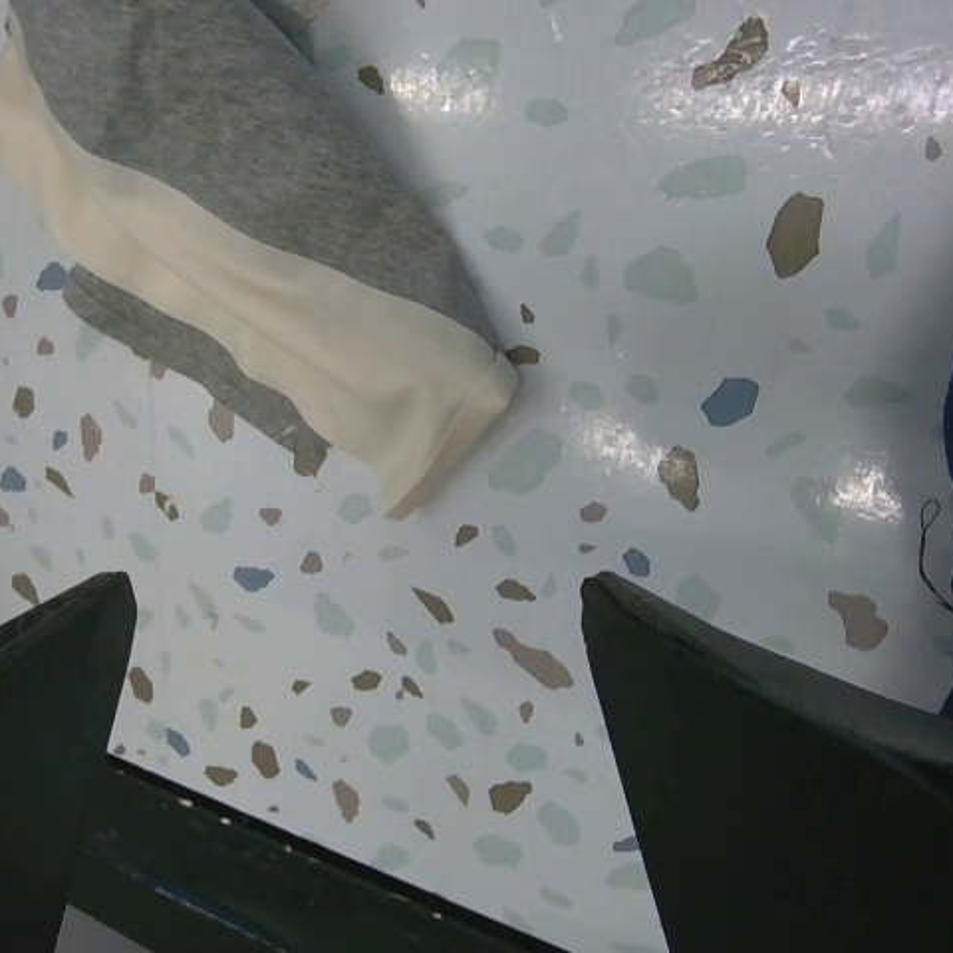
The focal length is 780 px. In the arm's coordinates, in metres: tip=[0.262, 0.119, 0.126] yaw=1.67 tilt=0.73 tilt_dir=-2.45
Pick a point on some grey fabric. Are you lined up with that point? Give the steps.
Grey fabric: at (193, 94)
Where the gripper would land if lowered straight down: (522, 449)
Gap right in the image ≈ -0.086 m
Gap up in the image ≈ 0.103 m
Image right, in the arm's axes = (cos(yaw), sin(yaw)) = (cos(1.67), sin(1.67)) = (-0.099, 0.995)
Image up, in the arm's axes = (-sin(yaw), cos(yaw)) = (-0.995, -0.099)
Move = gap right × image right + gap up × image up = -0.086 × (-0.099, 0.995) + 0.103 × (-0.995, -0.099) = (-0.094, -0.096) m
New position = tip + move = (0.262, 0.119) + (-0.094, -0.096) = (0.168, 0.023) m
Length of the move = √((-0.094)² + (-0.096)²) = 0.134 m
Lined up (within 0.02 m)? 0.134 ≥ 0.02, so no
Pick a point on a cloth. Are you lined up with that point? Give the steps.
Cloth: at (183, 153)
Where the gripper would land if lowered straight down: (522, 449)
Gap right in the image ≈ -0.097 m
Gap up in the image ≈ 0.089 m
Image right, in the arm's axes = (cos(yaw), sin(yaw)) = (cos(1.67), sin(1.67)) = (-0.099, 0.995)
Image up, in the arm's axes = (-sin(yaw), cos(yaw)) = (-0.995, -0.099)
Move = gap right × image right + gap up × image up = -0.097 × (-0.099, 0.995) + 0.089 × (-0.995, -0.099) = (-0.079, -0.105) m
New position = tip + move = (0.262, 0.119) + (-0.079, -0.105) = (0.183, 0.014) m
Length of the move = √((-0.079)² + (-0.105)²) = 0.131 m
Lined up (within 0.02 m)? 0.131 ≥ 0.02, so no
